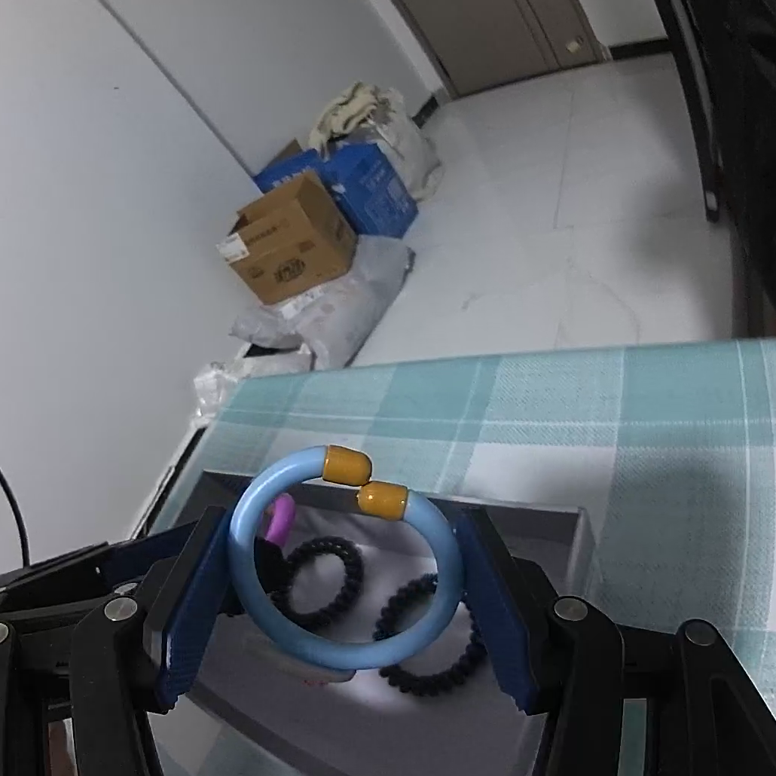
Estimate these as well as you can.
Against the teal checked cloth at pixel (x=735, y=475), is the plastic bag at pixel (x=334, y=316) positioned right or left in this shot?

left

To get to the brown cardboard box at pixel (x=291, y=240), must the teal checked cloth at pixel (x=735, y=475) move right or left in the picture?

left

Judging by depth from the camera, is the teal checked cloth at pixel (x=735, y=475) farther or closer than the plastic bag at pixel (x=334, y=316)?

closer

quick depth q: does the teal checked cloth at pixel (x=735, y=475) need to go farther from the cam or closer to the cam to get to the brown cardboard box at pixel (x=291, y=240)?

farther

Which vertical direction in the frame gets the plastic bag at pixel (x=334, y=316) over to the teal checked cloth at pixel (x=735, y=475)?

down

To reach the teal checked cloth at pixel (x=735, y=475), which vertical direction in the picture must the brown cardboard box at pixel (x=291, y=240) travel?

down

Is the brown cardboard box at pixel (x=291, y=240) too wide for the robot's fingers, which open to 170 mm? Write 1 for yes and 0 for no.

1

